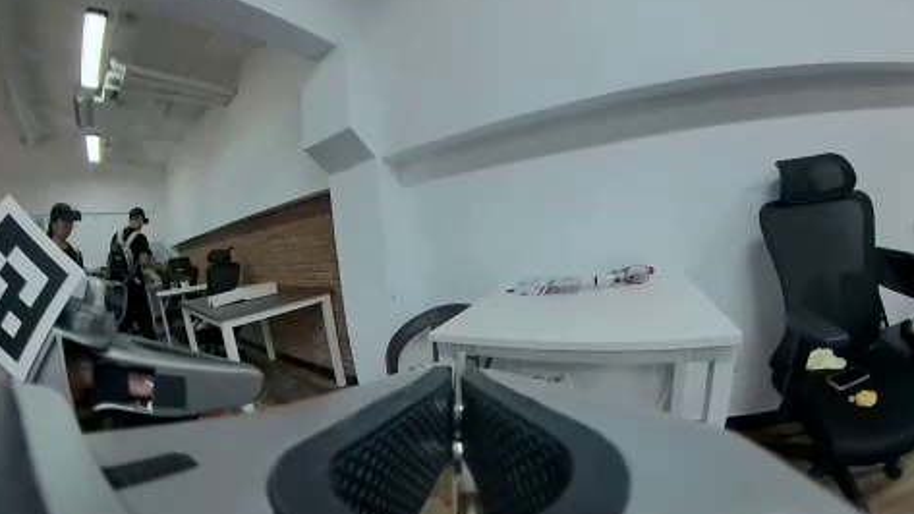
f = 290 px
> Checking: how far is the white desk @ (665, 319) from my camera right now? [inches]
25.1
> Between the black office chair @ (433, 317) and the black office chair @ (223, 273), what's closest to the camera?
black office chair @ (433, 317)
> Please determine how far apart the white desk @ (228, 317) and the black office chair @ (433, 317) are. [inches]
46.7
